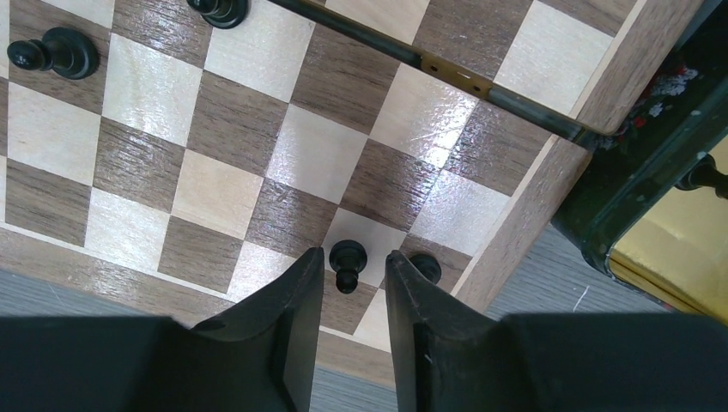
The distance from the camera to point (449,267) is 16.0 cm.
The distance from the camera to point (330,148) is 13.8 cm.
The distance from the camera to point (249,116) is 13.3 cm.
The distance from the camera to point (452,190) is 14.5 cm.
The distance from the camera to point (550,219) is 15.2 cm.
